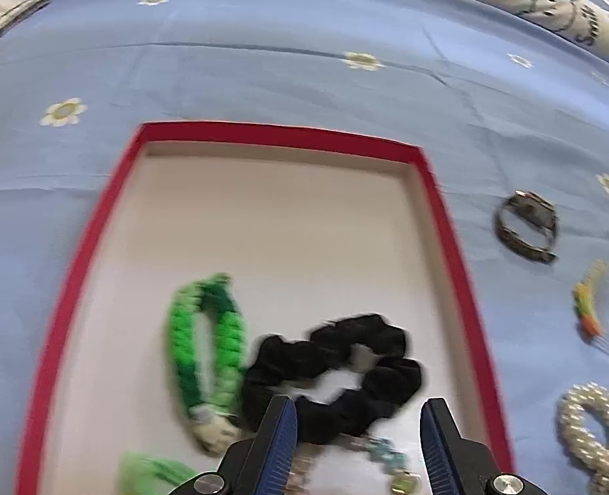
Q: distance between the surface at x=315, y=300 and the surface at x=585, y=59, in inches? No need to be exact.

about 37 inches

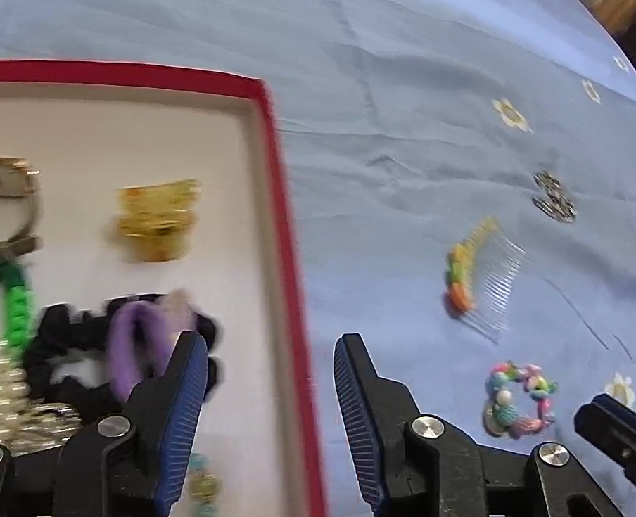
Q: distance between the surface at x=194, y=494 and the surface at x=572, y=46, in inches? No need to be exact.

about 34 inches

